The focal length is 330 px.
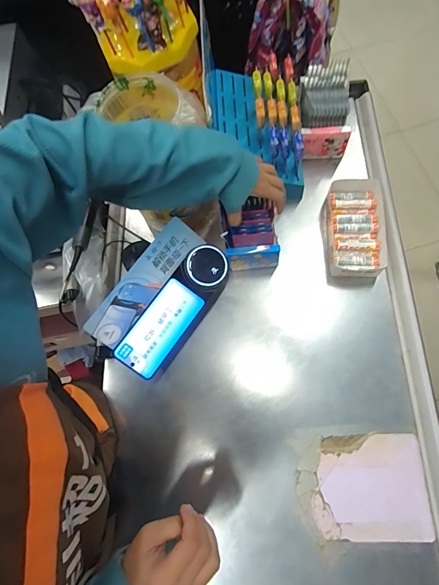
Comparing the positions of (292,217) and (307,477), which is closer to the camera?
(307,477)

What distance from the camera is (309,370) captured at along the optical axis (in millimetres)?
546

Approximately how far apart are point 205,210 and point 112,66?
268mm

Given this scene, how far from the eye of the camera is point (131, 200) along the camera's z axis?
1.462 feet

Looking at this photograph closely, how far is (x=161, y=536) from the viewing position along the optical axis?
1.111 ft

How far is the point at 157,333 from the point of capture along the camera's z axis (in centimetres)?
52.2

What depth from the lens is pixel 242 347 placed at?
562 millimetres

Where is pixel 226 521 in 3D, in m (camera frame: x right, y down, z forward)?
(0.011, 0.336, 0.481)

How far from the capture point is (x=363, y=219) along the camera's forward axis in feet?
1.89

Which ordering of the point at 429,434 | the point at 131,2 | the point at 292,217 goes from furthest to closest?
the point at 292,217 > the point at 429,434 > the point at 131,2

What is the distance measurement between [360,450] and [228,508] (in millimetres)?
217

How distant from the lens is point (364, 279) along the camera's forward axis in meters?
0.58

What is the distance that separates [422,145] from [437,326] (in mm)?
894

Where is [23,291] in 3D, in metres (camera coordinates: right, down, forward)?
(-0.175, -0.001, 0.296)

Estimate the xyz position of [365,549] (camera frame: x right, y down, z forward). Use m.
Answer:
(0.206, 0.362, 0.459)

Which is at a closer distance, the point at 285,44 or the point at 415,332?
the point at 415,332

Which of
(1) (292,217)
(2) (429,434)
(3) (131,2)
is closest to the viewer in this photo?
(3) (131,2)

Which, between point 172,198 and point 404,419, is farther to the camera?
point 404,419

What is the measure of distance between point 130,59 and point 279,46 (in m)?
0.34

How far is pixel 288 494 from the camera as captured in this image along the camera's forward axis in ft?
1.59

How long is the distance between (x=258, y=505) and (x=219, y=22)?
3.123 ft

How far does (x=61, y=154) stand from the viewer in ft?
1.09

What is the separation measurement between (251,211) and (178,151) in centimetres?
16.4
